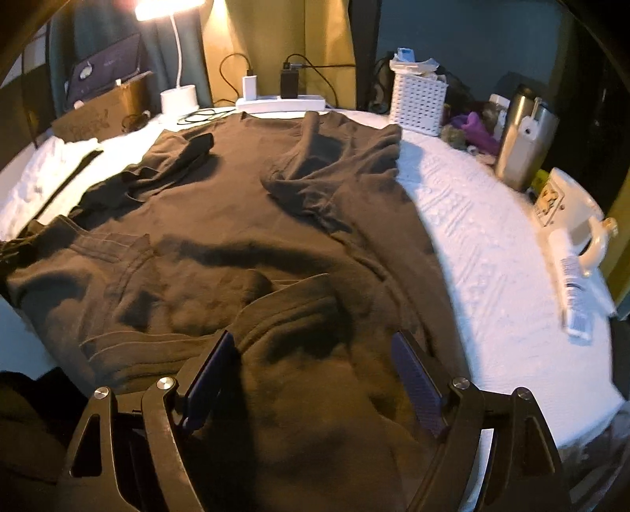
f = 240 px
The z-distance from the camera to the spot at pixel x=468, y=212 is 0.21 metres.
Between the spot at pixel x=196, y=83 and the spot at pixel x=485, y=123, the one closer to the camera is the spot at pixel x=485, y=123.
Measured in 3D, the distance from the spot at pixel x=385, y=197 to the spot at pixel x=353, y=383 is 0.15 metres.
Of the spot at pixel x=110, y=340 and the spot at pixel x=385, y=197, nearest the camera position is the spot at pixel x=110, y=340.
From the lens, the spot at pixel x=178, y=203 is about 0.20 metres away.
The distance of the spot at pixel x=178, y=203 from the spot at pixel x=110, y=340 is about 0.15 metres.
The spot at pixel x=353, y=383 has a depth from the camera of 0.10 metres.
